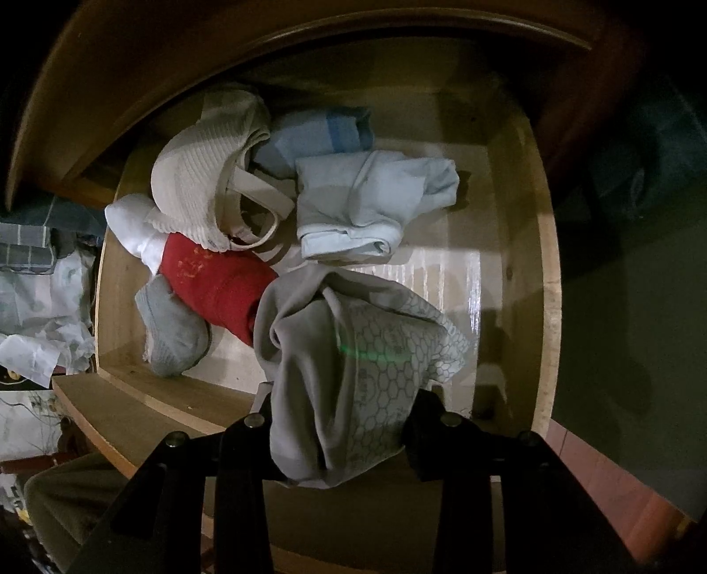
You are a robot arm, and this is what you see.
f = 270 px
Query: Report the depth value at point (257, 139).
Result: 16.2 cm.
Query: Is point (481, 153) out past 40 cm from the camera?
Result: No.
Query: am i right that point (445, 424) is further from camera than point (541, 316)
Result: No.
